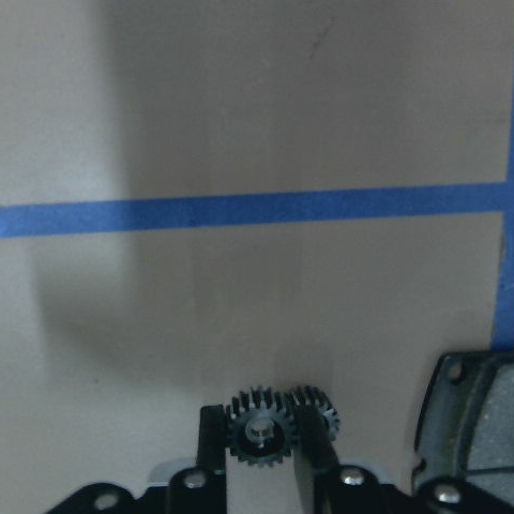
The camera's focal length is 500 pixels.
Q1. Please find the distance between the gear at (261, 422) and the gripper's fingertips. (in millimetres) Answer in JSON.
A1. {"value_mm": 8}

